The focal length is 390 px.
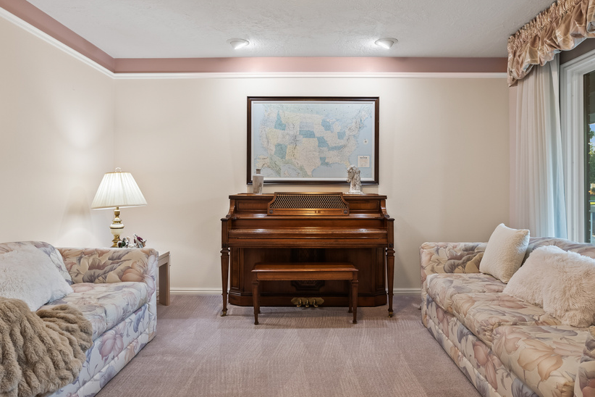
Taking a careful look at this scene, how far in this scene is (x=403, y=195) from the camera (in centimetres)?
397

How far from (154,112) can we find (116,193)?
1070mm

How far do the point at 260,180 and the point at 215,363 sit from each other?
178cm

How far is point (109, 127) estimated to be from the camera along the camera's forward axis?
13.5 ft

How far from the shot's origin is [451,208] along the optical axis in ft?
12.9

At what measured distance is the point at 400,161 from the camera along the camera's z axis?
396cm

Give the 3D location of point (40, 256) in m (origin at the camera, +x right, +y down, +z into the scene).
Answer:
(-1.55, 0.35, 2.50)

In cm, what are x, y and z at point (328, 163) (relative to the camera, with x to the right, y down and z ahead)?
(32, -36, 398)

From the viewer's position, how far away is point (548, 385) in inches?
54.1

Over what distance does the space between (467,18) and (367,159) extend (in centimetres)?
154

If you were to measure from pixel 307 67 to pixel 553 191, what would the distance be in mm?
2528

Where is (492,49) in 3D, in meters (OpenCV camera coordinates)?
(1.89, -1.44, 3.65)

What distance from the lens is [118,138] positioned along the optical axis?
165 inches

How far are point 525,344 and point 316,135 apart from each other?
9.16ft

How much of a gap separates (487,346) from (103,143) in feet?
12.3

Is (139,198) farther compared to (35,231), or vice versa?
(139,198)

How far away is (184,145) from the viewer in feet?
13.6

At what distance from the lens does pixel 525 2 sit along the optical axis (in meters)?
2.71

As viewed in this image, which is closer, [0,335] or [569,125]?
[0,335]

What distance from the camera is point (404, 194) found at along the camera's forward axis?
13.0ft

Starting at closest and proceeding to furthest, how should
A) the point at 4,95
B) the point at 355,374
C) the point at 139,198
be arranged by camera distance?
the point at 355,374
the point at 4,95
the point at 139,198

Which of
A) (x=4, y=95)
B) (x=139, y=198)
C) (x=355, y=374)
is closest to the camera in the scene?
(x=355, y=374)
